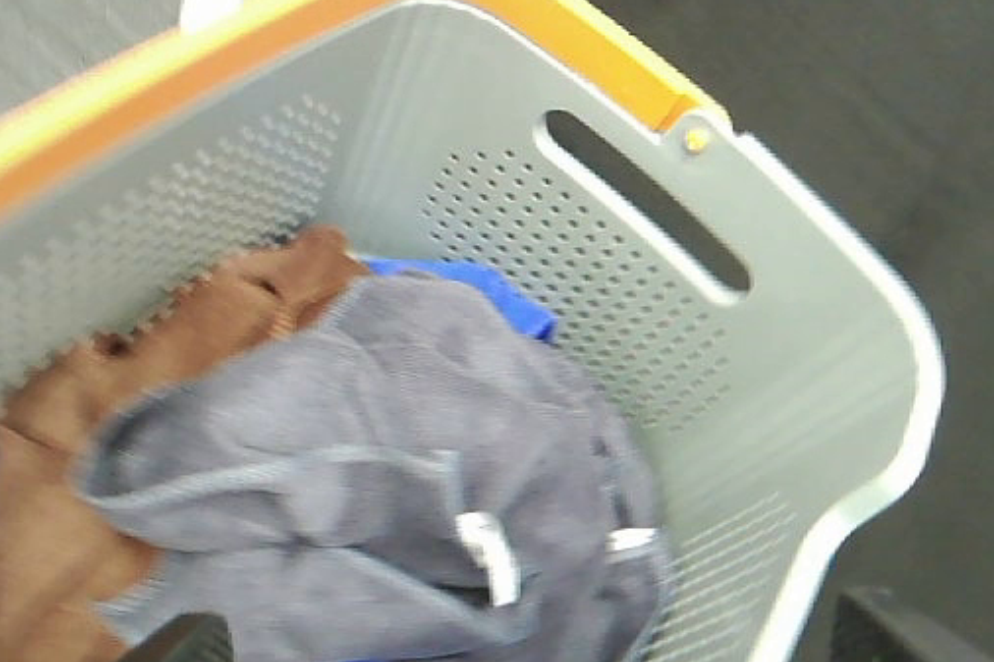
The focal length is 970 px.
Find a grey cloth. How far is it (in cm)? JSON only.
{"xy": [301, 480], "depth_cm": 32.9}
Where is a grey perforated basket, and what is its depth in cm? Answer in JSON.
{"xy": [782, 399], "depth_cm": 42.2}
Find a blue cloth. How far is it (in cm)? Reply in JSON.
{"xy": [523, 313], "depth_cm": 47.5}
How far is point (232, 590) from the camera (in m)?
0.35
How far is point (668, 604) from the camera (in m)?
0.42
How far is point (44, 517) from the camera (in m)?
0.33
